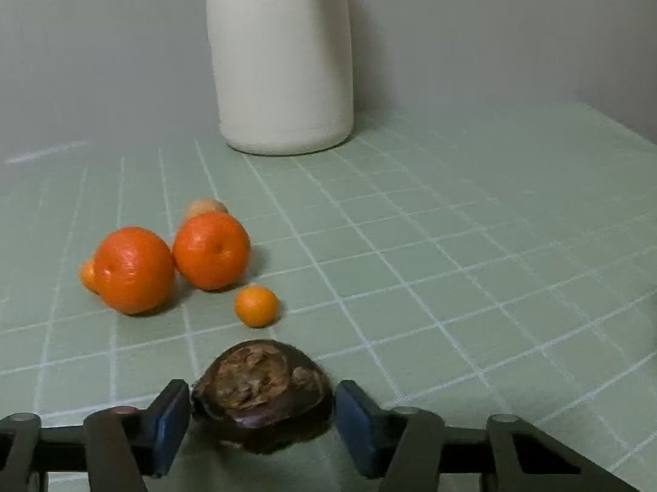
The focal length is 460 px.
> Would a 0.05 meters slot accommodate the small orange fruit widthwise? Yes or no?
yes
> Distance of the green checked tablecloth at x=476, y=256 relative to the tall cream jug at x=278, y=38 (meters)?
0.232
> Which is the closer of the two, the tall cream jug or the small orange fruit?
small orange fruit
